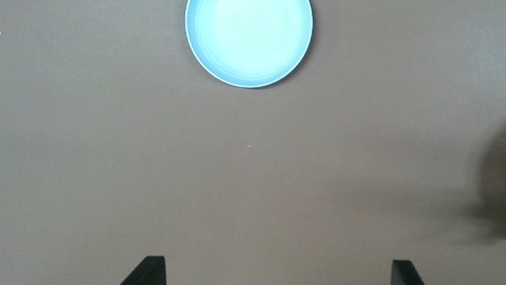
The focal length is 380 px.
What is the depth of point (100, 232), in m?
0.677
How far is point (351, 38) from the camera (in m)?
0.611
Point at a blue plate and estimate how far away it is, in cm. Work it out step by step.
Position in the image: (248, 9)
Edge pixels: (185, 21), (312, 21)
Size in the image = 312 - 185 = 127 px
Actual size: about 19.6 cm
Distance = focal length * actual size / size in the image = 380 * 19.6 / 127 = 58.6 cm
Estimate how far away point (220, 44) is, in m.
0.607
